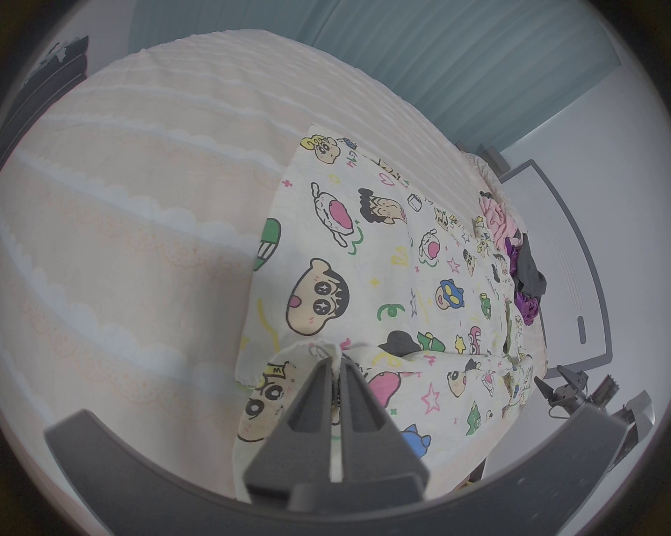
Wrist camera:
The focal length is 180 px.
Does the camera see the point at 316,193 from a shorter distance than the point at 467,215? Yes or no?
yes

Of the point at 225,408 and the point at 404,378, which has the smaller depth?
point at 225,408

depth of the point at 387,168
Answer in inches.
8.9

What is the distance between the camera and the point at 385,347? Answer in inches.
4.6

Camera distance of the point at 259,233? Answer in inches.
4.4

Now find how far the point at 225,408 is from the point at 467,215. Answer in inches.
20.7

